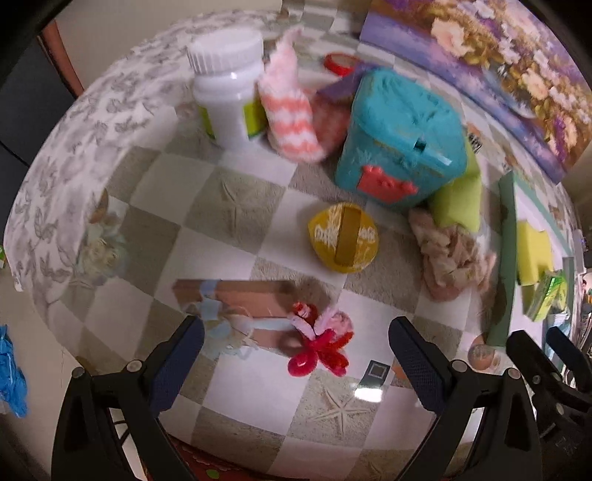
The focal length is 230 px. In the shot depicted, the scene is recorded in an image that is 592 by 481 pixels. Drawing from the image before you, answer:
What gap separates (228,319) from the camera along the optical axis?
15.3 centimetres

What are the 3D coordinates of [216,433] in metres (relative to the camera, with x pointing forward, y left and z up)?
(0.128, 0.061, -0.140)

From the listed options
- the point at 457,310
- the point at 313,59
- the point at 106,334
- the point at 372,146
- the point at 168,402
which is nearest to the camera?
the point at 168,402

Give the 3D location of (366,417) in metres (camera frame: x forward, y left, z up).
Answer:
(0.141, -0.057, -0.131)

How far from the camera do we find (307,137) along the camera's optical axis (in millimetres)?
154

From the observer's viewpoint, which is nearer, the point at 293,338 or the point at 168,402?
the point at 168,402

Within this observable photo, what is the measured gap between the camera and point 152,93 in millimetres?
200

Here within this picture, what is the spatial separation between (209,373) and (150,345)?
0.054 meters

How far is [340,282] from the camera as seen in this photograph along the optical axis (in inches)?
6.49

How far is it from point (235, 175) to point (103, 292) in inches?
6.31

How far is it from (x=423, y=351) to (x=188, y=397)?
0.162 m

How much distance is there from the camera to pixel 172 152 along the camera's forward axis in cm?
18.0

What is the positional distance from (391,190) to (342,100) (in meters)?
0.102

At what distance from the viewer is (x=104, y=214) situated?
162 millimetres

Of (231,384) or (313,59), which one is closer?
(231,384)

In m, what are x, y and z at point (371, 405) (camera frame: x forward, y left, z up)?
(0.145, -0.061, -0.121)

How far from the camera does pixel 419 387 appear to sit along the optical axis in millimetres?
71

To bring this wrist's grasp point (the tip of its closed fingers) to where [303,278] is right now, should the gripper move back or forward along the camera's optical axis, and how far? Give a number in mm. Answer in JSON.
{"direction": "forward", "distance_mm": 33}

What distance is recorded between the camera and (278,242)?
0.168 meters

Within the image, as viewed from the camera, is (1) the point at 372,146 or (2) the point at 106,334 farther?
(2) the point at 106,334

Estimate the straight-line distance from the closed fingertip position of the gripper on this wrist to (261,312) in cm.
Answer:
3.5

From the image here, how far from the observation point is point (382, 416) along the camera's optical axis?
5.60 inches

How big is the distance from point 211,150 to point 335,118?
11.9cm

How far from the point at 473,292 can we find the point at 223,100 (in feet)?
0.891

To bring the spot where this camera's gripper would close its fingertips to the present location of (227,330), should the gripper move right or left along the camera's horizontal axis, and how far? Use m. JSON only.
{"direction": "left", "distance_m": 0.048}

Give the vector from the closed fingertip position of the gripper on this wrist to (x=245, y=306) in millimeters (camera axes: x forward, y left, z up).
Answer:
(25, 35, -3)

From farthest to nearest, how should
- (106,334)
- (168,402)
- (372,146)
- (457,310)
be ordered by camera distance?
(457,310) → (106,334) → (372,146) → (168,402)
